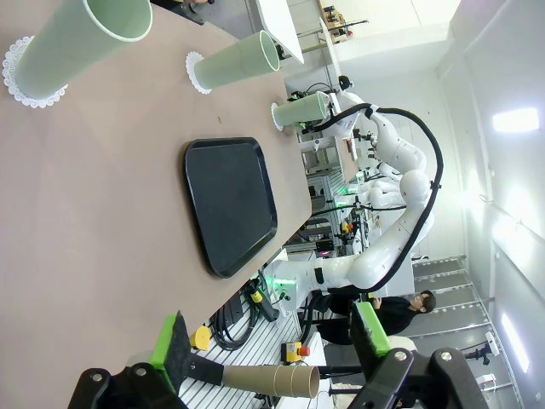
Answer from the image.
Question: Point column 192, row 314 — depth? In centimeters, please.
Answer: 47.1 centimeters

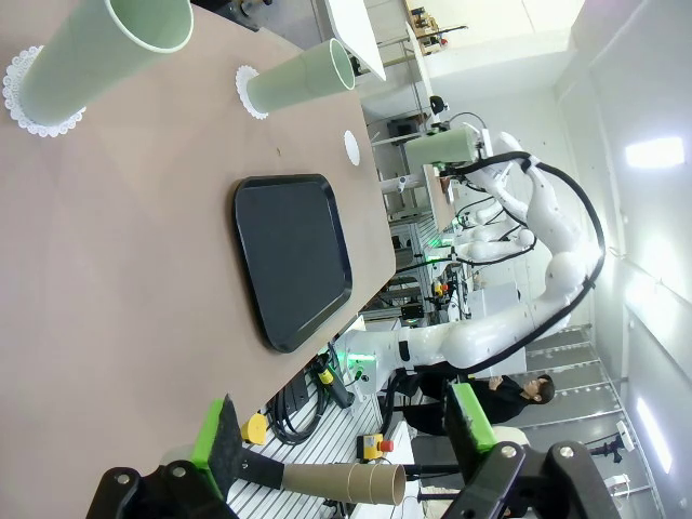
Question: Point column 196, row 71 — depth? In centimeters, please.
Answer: 46.7 centimeters

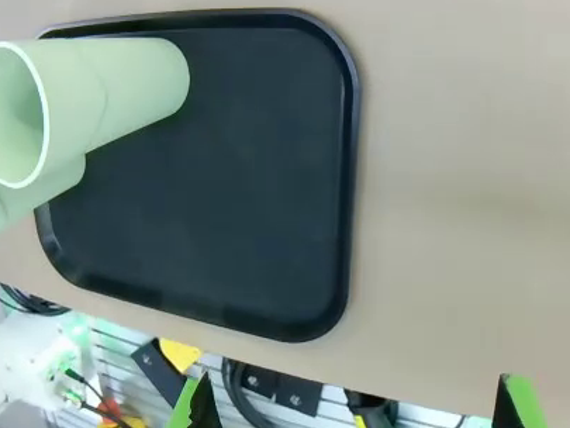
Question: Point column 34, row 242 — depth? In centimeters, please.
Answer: 53.9 centimeters

